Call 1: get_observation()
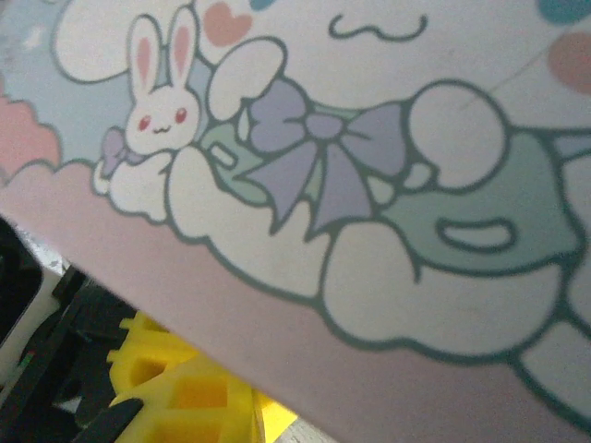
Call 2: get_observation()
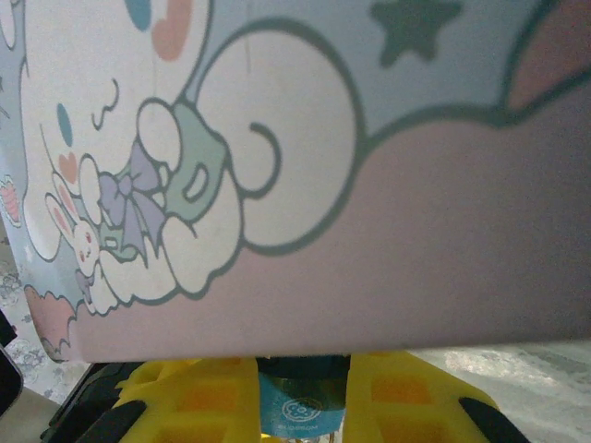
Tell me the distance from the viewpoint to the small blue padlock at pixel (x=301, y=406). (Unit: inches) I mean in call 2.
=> 3.3
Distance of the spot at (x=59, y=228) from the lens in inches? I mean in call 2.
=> 2.9
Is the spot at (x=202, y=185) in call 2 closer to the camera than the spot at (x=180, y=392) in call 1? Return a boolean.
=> true
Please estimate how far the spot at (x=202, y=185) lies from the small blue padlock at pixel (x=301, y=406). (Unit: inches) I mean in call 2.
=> 2.5
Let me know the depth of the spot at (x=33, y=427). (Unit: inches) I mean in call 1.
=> 4.2
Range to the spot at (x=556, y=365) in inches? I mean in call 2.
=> 3.4
